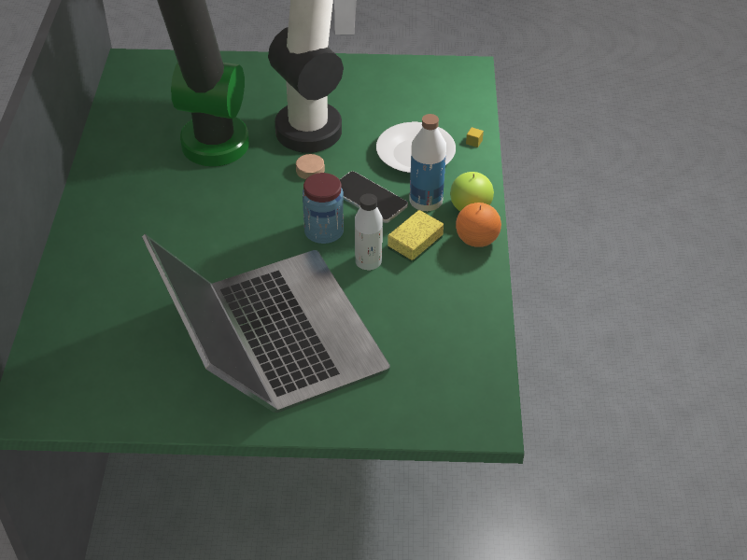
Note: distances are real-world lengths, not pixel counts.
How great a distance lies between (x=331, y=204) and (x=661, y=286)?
127.3cm

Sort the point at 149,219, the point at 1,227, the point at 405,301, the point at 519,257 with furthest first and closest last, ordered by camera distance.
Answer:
the point at 519,257
the point at 149,219
the point at 405,301
the point at 1,227

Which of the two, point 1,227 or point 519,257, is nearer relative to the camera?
point 1,227

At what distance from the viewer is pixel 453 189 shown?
2.092m

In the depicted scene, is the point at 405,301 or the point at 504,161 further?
the point at 504,161

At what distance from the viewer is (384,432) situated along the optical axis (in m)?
1.773

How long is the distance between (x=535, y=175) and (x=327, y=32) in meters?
1.287

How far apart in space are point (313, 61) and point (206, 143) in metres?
0.279

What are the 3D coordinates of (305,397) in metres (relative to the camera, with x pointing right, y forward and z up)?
(-0.109, 1.806, -0.189)

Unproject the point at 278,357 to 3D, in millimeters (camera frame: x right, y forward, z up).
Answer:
(-158, 1862, -128)

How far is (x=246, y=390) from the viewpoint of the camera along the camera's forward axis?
1721mm

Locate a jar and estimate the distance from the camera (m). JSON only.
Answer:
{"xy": [323, 208], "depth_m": 1.997}

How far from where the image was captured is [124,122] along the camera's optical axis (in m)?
2.311

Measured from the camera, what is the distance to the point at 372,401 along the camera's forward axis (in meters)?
1.815

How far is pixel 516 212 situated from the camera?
3.142 m

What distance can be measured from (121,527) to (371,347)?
0.888m

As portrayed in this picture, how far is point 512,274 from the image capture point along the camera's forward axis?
9.752 feet

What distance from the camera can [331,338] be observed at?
189.2 cm
